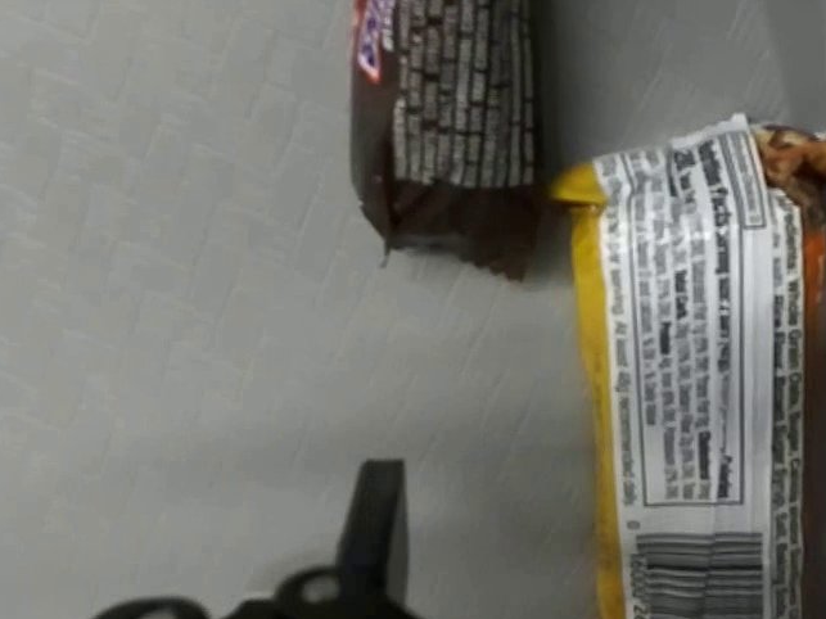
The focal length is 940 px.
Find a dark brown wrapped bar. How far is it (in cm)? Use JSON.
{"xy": [463, 77], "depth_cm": 14.6}
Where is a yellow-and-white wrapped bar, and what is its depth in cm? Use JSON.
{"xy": [699, 401], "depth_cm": 16.3}
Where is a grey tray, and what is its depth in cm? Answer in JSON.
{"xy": [95, 324], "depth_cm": 19.7}
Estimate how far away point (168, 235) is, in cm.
18.9
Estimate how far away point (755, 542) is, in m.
0.172
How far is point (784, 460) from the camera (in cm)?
16.6
